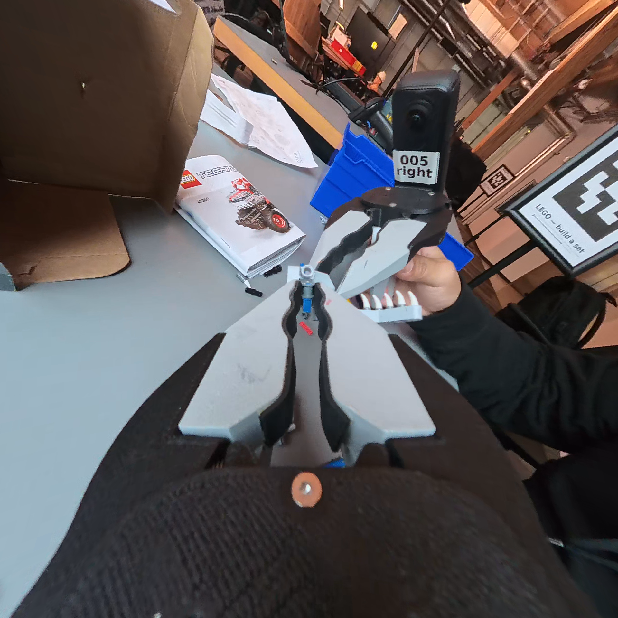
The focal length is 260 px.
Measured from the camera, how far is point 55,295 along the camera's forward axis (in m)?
0.150

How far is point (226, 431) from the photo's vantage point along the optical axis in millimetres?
64

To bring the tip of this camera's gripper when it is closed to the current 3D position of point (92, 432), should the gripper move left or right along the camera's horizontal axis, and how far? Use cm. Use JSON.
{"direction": "left", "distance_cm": 10.5}

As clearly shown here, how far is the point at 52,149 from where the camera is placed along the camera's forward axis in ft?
0.557

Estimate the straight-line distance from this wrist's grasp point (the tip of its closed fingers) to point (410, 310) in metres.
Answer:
0.068

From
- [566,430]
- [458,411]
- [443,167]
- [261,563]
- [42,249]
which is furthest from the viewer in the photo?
[566,430]

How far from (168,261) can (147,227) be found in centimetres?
3.9

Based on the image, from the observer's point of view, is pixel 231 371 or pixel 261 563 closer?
pixel 261 563

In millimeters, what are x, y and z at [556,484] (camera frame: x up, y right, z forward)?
(-202, 285, 299)

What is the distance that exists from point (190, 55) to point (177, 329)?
0.174 m

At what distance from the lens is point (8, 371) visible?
12.2cm

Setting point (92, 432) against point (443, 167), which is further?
point (443, 167)

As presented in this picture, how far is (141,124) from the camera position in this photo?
18.2cm

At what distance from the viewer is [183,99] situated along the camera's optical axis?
176mm

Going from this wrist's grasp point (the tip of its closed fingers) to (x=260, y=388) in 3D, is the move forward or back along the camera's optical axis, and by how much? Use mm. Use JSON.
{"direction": "back", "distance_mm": 77}

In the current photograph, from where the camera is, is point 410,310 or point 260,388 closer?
point 260,388

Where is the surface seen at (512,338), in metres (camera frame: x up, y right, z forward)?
(-0.037, 0.262, 0.334)

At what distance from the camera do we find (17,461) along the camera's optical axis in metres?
0.108

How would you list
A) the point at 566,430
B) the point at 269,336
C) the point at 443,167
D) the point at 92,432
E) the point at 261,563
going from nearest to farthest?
the point at 261,563
the point at 269,336
the point at 92,432
the point at 443,167
the point at 566,430

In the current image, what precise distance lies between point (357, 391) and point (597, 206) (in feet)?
2.970

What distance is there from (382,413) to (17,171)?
0.861ft

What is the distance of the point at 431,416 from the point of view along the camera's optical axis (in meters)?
0.067

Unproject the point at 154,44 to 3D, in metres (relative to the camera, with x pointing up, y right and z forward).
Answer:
(0.156, -0.091, 0.153)

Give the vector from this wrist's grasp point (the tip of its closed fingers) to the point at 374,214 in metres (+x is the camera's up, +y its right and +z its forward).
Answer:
(0.067, 0.057, 0.073)

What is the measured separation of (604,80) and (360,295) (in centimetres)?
639.3

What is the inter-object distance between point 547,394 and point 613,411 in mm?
56

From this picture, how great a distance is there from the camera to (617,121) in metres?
3.855
